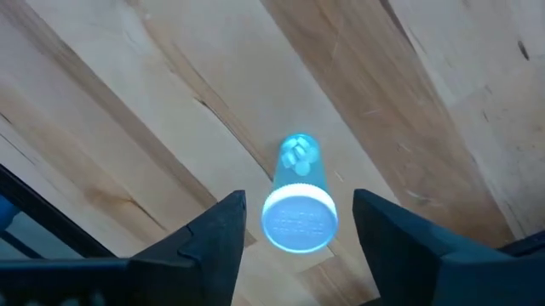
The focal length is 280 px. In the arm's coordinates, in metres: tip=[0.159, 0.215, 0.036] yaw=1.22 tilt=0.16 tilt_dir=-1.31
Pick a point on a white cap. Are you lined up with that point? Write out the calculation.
White cap: pixel (300, 221)
Where the gripper would land: (305, 200)
Offset right in the picture ≈ 0.000 m
Offset up in the picture ≈ 0.004 m
Picture right, in the arm's axes = (cos(yaw), sin(yaw)) = (cos(1.22), sin(1.22)) = (0.344, 0.939)
Picture up, in the arm's axes = (-sin(yaw), cos(yaw)) = (-0.939, 0.344)
Move = offset right × picture right + offset up × picture up = 0.000 × (0.344, 0.939) + 0.004 × (-0.939, 0.344) = (-0.004, 0.001) m
Goal = tip + move = (0.159, 0.215) + (-0.004, 0.001) = (0.155, 0.216) m
Length of the move = √((-0.004)² + 0.001²) = 0.004 m
Lined up (within 0.02 m)? 0.004 < 0.02, so yes
